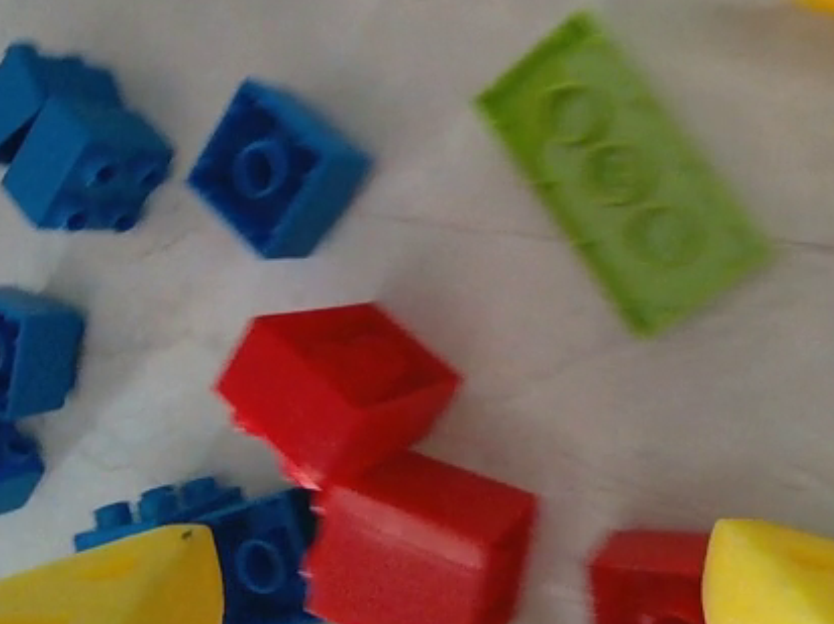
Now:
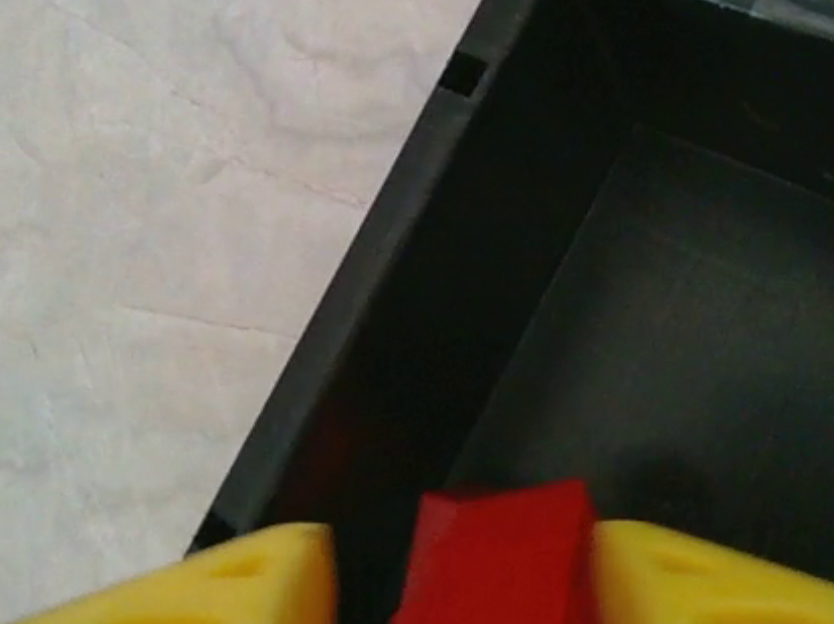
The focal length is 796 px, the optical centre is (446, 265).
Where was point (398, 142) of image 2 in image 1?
out of view
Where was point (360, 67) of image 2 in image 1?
out of view
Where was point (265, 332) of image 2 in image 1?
out of view
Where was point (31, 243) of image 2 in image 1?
out of view
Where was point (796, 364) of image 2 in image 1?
out of view
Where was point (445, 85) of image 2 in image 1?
out of view
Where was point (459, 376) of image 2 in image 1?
out of view
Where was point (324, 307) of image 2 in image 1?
out of view
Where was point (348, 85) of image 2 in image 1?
out of view
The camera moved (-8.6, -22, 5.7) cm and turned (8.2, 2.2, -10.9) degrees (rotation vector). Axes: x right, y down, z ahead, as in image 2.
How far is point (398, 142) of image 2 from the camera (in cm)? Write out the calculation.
In image 1: out of view, so can't triangulate
Depth by eye ≈ 22.8 cm
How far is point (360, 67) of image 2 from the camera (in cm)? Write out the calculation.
In image 1: out of view, so can't triangulate
Depth by eye ≈ 23.7 cm
